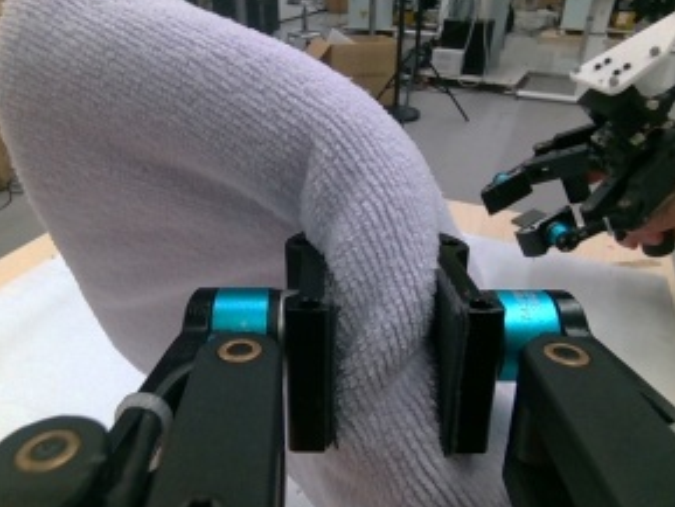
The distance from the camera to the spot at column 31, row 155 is 4.2 inches.
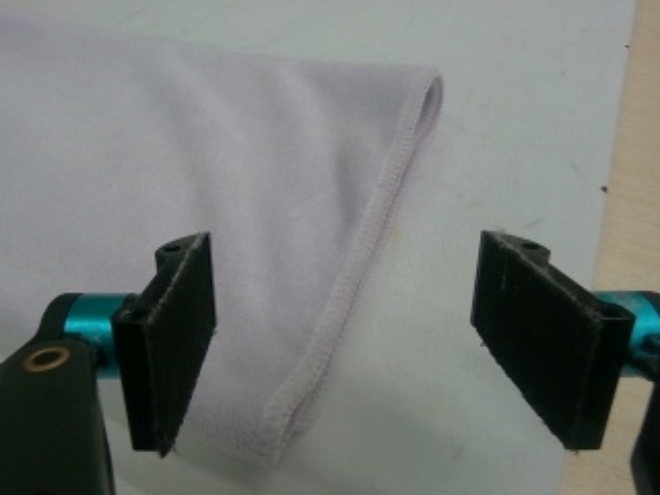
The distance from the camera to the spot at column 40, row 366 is 2.4 inches.
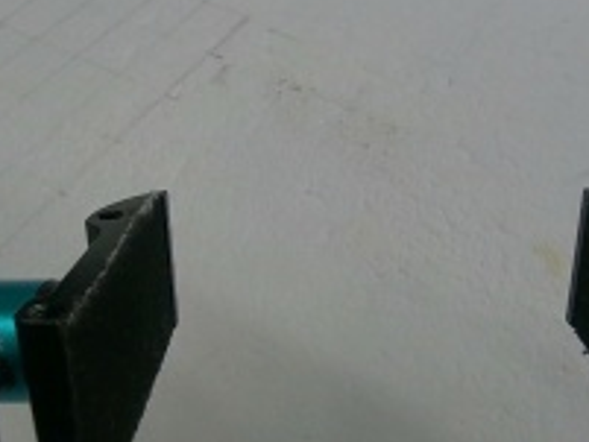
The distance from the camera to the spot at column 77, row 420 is 2.7 inches.
